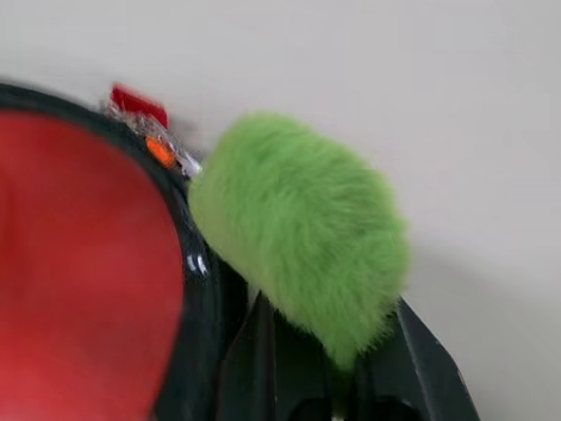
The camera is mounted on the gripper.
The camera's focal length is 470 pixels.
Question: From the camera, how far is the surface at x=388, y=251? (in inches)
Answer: About 2.6 inches

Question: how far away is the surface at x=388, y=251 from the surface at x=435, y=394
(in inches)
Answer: About 0.8 inches

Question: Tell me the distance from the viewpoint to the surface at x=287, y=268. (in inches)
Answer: About 2.6 inches

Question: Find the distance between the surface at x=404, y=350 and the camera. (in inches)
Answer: About 2.5 inches

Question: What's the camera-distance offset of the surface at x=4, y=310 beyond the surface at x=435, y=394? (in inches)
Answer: About 2.6 inches

